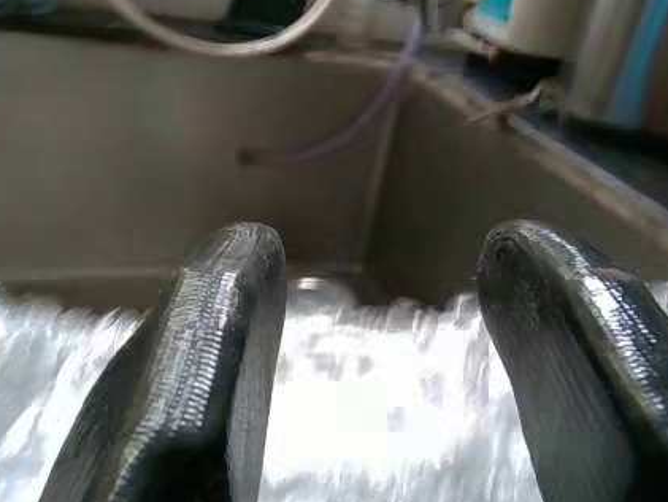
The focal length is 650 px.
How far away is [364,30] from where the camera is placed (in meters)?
0.59

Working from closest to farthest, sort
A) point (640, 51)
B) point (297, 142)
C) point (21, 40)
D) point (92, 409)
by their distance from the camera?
point (92, 409)
point (640, 51)
point (21, 40)
point (297, 142)

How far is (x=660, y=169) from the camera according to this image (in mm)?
404

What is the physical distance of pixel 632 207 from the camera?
0.35 m

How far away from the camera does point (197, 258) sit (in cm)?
7.8

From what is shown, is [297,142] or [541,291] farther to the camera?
[297,142]

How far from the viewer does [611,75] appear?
429mm

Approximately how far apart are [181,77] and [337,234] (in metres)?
0.23

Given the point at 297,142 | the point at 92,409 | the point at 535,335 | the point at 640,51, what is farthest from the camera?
the point at 297,142

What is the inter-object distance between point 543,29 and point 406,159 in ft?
0.53

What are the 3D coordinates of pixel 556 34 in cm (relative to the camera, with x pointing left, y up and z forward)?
(-18.5, 18.0, 51.7)

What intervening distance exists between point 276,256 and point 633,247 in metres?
0.31

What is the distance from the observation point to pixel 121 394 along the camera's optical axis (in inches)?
2.42

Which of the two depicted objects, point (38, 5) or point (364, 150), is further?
point (364, 150)

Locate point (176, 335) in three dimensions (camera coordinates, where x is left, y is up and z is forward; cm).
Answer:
(1.6, -0.8, 6.5)

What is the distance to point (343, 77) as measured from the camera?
1.889 ft

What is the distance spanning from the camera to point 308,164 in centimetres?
60.7

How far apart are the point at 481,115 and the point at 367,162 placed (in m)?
0.18

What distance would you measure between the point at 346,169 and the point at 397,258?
0.10m

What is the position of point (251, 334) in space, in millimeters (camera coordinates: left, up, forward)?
(9, -9, 70)

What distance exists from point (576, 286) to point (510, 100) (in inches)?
17.55

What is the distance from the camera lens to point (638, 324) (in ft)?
0.22

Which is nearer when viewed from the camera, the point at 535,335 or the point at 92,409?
the point at 92,409
